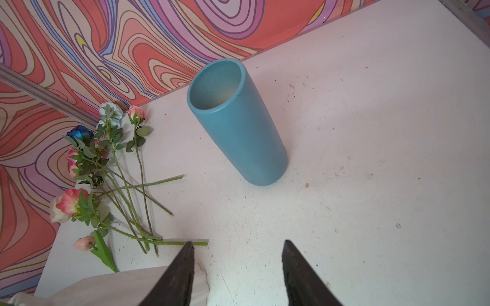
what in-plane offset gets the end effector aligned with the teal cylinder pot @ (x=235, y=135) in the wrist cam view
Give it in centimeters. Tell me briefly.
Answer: 0.3cm to the left and 1.5cm up.
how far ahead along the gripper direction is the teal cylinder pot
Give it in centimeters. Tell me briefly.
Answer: Looks like 12.6cm.
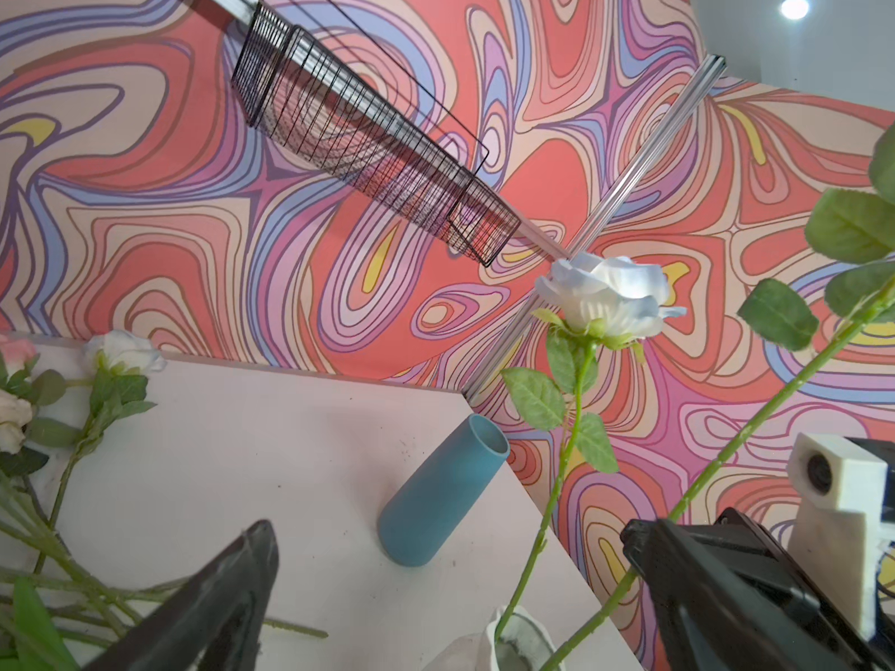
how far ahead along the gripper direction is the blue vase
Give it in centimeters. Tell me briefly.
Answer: Looks like 28.6cm.
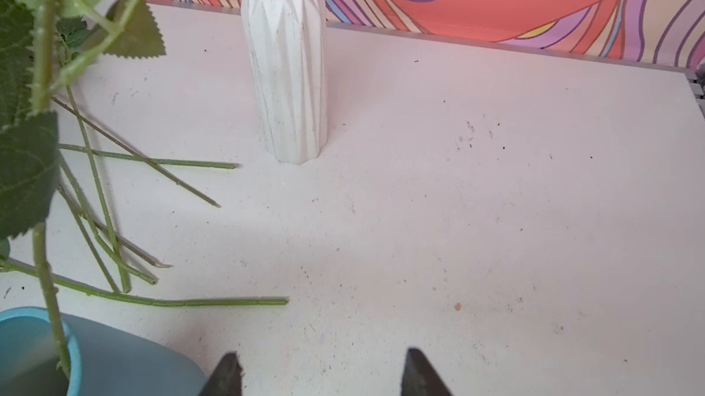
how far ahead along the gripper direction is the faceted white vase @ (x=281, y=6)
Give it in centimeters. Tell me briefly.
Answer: Looks like 29.6cm.
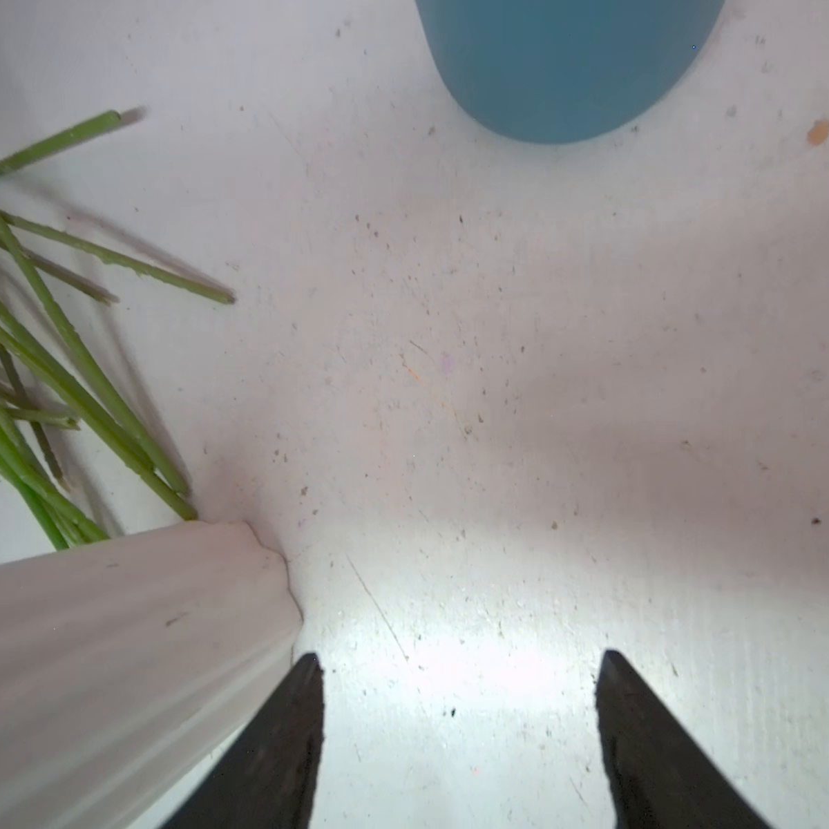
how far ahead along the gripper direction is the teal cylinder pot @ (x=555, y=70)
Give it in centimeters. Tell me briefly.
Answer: Looks like 10.0cm.
